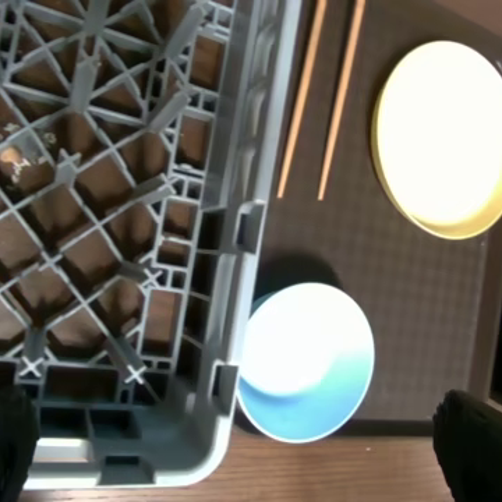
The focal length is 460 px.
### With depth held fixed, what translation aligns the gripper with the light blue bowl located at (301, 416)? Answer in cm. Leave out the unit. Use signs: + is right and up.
5.3, -20.3

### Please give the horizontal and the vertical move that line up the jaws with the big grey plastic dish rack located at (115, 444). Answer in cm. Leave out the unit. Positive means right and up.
-7.1, -14.9

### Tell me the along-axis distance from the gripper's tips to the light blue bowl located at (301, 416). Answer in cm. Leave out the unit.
19.5

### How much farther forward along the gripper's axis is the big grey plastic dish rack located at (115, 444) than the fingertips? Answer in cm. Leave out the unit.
12.0

